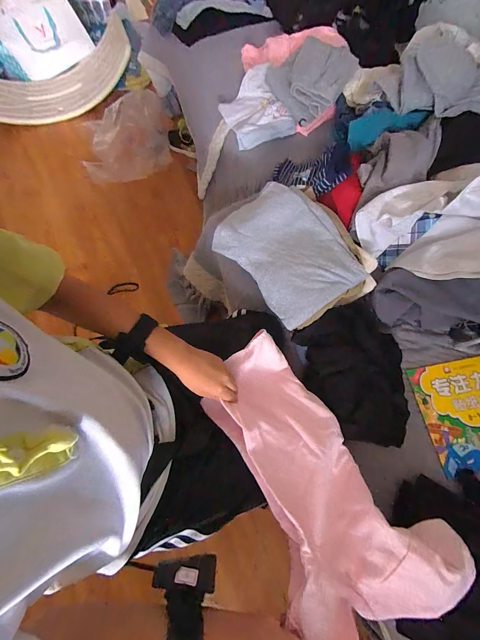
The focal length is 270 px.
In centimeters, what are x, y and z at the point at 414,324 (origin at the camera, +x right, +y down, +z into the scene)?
(34.8, 0.9, 54.0)

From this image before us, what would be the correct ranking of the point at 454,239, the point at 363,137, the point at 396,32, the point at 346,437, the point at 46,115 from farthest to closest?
the point at 46,115 → the point at 396,32 → the point at 363,137 → the point at 454,239 → the point at 346,437

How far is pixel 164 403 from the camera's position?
0.42m

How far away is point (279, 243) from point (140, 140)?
3.290 ft

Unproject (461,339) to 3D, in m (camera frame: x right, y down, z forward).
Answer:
(0.426, 0.038, 0.523)

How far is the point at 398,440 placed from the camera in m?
0.45

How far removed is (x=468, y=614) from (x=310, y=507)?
0.962 ft

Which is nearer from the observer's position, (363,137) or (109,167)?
(363,137)

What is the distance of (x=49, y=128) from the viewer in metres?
1.37

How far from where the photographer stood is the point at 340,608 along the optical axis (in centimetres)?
35.2

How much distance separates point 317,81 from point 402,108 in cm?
23.5

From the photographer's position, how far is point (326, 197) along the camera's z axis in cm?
59.8

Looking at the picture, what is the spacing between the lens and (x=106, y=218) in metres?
1.16

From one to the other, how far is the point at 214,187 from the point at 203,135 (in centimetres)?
48.9

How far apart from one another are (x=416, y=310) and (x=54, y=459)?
1.946 ft

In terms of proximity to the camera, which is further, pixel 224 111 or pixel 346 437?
pixel 224 111

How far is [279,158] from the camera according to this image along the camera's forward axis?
0.77 m

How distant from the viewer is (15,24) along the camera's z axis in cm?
131.1

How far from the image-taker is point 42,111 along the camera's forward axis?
138.3 cm

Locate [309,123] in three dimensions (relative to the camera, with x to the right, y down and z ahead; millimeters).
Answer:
(184, -518, 713)

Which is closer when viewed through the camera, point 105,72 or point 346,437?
point 346,437

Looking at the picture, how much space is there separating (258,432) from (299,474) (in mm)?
82

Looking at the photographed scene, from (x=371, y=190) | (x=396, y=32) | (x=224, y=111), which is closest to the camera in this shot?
(x=371, y=190)
